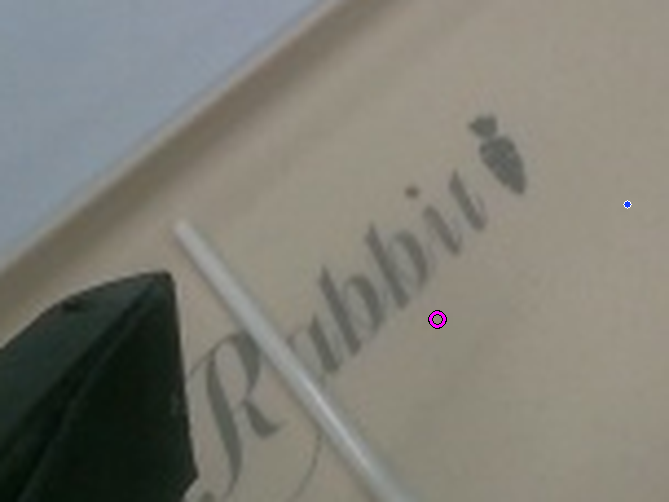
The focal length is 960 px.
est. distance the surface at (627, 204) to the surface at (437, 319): 5 cm
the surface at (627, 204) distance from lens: 20 cm
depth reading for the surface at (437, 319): 19 cm
